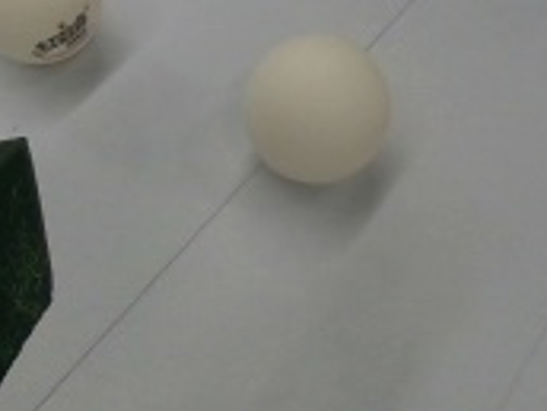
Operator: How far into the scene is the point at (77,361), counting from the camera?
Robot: 6.8 inches.
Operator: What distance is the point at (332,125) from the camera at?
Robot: 6.8 inches.
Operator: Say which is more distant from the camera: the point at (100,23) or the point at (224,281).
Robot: The point at (100,23).
